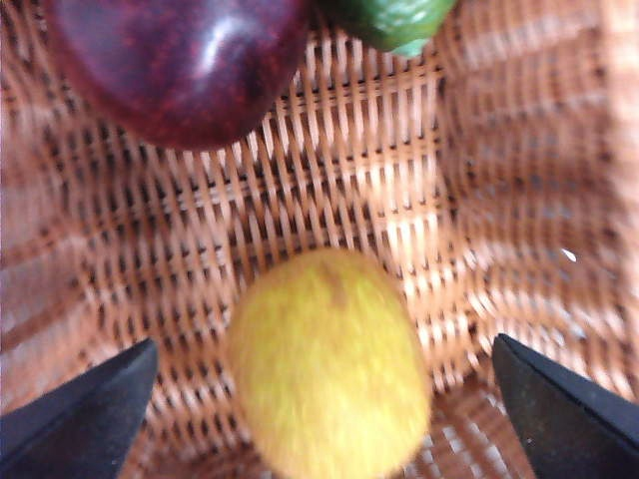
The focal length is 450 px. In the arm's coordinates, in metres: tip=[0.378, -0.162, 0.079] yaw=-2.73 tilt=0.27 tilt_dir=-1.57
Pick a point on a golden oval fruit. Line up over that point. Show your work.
Golden oval fruit: at (329, 364)
Where the gripper would land: (330, 348)
Offset right in the picture ≈ 0.000 m
Offset up in the picture ≈ -0.003 m
Picture right, in the arm's axes = (cos(yaw), sin(yaw)) = (cos(-2.73), sin(-2.73)) = (-0.916, -0.400)
Picture up, in the arm's axes = (-sin(yaw), cos(yaw)) = (0.400, -0.916)
Move = offset right · picture right + offset up · picture up = 0.000 · (-0.916, -0.400) + (-0.003) · (0.400, -0.916) = (-0.001, 0.003) m
New position = tip + move = (0.378, -0.162) + (-0.001, 0.003) = (0.377, -0.159) m
Length of the move = √((-0.001)² + 0.003²) = 0.003 m
Already lined up (within 0.02 m)? 0.003 < 0.02, so yes
